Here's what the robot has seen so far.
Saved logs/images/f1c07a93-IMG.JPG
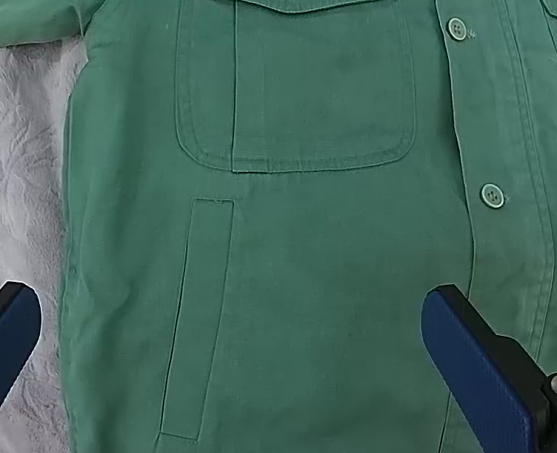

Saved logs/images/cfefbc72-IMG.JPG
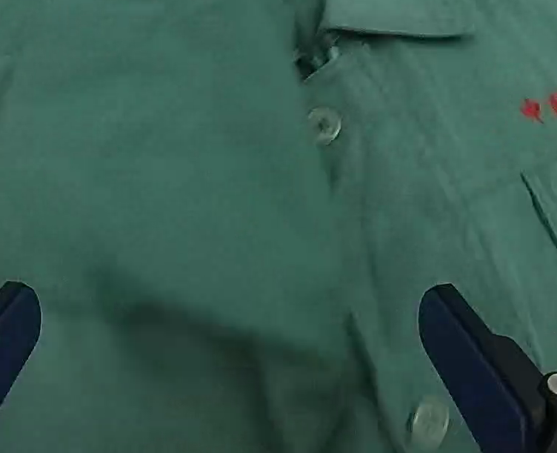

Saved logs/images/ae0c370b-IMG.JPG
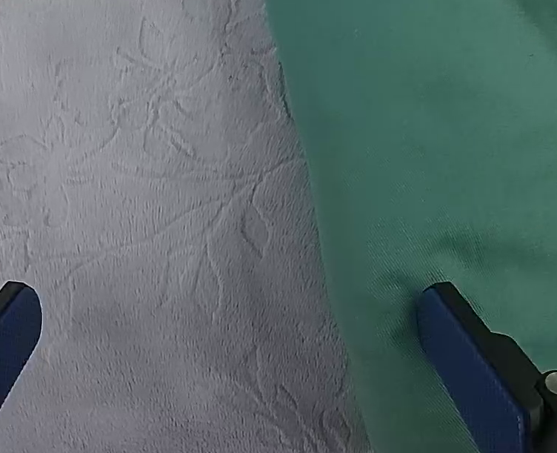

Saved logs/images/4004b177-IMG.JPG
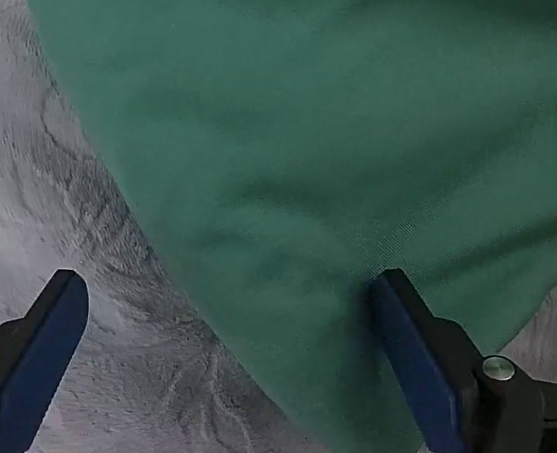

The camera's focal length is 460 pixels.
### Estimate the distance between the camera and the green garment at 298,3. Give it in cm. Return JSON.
{"value_cm": 11.6}

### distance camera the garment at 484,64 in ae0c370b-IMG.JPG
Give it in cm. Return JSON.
{"value_cm": 12.1}

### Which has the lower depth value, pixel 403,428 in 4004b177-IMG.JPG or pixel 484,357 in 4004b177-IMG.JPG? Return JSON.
{"value": "pixel 484,357 in 4004b177-IMG.JPG"}

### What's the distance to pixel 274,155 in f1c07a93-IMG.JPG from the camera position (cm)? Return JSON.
{"value_cm": 22.4}

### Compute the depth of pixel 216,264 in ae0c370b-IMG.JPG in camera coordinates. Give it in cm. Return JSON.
{"value_cm": 15.8}

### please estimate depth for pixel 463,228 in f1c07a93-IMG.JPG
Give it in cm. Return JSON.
{"value_cm": 21.8}

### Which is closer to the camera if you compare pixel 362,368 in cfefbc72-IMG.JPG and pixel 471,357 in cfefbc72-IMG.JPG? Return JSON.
{"value": "pixel 471,357 in cfefbc72-IMG.JPG"}

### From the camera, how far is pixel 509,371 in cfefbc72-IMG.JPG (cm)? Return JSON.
{"value_cm": 7.4}

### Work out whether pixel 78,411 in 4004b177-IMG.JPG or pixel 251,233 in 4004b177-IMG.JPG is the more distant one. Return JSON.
{"value": "pixel 78,411 in 4004b177-IMG.JPG"}

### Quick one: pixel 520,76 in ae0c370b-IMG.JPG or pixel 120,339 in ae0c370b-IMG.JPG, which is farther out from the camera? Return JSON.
{"value": "pixel 120,339 in ae0c370b-IMG.JPG"}

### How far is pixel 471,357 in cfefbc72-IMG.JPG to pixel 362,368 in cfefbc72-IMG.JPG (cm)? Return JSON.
{"value_cm": 5.9}

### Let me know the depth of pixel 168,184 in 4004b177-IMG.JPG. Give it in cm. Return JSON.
{"value_cm": 11.6}

